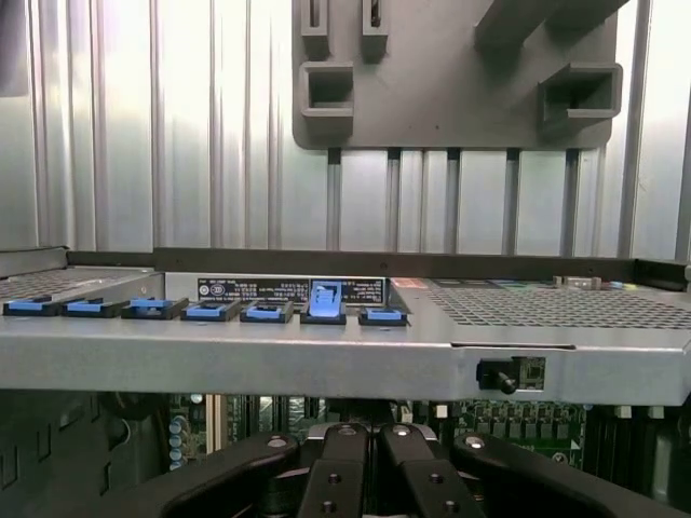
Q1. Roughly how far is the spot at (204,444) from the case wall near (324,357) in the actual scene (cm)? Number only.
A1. 20.3

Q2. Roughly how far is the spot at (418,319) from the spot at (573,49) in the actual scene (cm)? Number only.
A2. 23.2

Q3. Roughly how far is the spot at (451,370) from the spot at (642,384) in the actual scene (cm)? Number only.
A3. 5.6

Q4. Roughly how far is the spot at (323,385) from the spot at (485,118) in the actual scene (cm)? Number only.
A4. 22.4

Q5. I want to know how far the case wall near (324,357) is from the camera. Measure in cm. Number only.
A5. 12.2

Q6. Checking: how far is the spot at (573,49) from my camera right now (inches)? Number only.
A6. 10.7

